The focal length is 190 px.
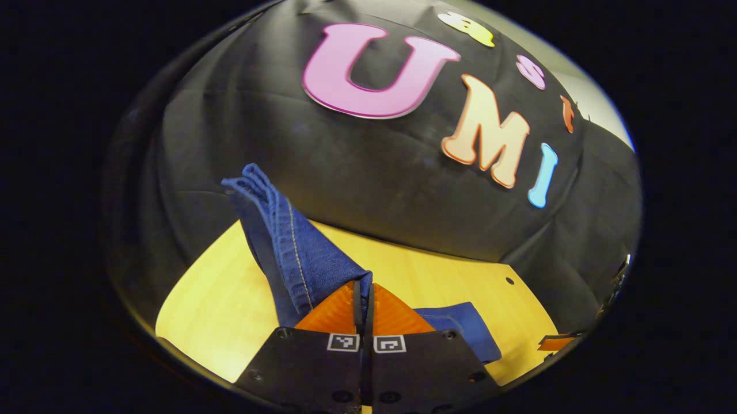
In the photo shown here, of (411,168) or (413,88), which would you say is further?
(411,168)

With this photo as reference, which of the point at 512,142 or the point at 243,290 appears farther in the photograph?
the point at 512,142

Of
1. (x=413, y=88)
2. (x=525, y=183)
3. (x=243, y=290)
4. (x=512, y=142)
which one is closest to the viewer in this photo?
(x=243, y=290)

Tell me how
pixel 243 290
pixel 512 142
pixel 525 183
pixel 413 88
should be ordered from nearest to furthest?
1. pixel 243 290
2. pixel 413 88
3. pixel 512 142
4. pixel 525 183

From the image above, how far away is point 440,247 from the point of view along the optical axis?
22.35 inches

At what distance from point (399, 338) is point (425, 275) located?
1.448ft

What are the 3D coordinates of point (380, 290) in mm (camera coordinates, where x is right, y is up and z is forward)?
(8, -67, 123)

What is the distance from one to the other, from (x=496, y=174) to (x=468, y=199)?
12.1 cm

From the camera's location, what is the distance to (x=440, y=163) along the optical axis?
405 mm

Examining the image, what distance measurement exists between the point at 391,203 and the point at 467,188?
0.217 metres

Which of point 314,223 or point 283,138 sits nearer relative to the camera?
point 283,138

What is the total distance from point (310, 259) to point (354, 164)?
0.318m

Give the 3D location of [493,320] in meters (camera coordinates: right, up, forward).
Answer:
(0.340, -0.340, 0.327)

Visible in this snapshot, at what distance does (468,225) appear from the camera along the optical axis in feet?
1.698

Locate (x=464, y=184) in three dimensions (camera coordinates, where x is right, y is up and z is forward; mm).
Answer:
(253, 80, 438)

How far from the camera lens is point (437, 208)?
0.480m

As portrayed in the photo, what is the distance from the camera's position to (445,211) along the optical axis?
1.595ft

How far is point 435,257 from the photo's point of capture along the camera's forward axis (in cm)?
55.4

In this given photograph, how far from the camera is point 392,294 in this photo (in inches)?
4.60

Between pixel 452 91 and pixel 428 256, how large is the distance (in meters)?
0.535

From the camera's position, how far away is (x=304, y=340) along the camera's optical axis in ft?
0.187

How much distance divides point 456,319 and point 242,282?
0.441 m

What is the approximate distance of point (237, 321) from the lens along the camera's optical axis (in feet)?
0.562
